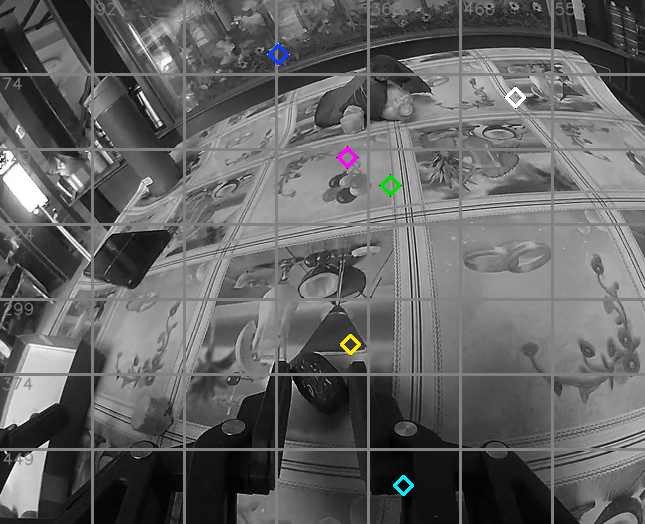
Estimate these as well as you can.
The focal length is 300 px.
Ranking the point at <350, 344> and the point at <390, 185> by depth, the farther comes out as the point at <390, 185>.
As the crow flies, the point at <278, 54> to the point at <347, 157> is 1077 mm.
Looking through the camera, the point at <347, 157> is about 273 mm away.
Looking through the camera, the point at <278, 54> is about 1017 mm away.
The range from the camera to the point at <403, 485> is 60 mm.
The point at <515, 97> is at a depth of 266 mm.
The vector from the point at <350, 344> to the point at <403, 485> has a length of 87 mm.
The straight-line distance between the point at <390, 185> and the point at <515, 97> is 230 mm.
